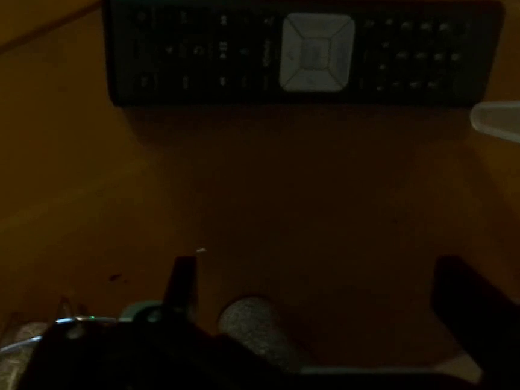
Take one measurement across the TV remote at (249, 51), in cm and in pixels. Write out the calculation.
Real size ~ 19.9 cm
Edge pixels: (105, 51), (496, 51)
Size in the image = 496 - 105 = 391 px
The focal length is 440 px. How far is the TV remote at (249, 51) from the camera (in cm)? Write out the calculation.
Depth = focal length * real size / size in the image = 440 * 19.9 / 391 = 22.4 cm
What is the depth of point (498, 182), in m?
0.277
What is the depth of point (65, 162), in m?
0.236
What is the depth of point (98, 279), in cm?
26.4
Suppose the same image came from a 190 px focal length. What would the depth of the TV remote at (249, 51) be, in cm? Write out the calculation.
Depth = focal length * real size / size in the image = 190 * 19.9 / 391 = 9.7 cm
